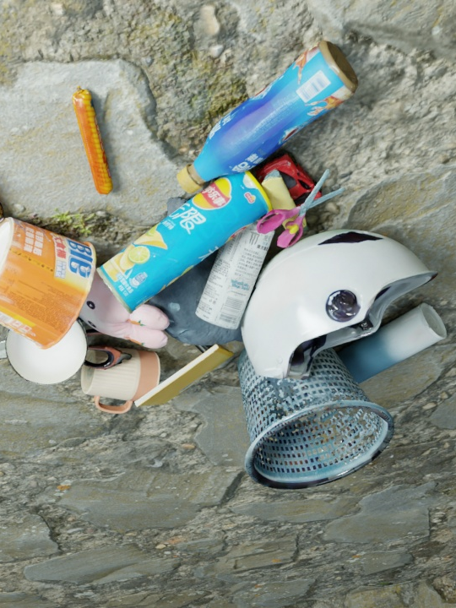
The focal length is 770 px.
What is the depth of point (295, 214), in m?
0.921
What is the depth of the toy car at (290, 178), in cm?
94.9
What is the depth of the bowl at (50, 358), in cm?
111.4
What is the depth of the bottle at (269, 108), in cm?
84.2
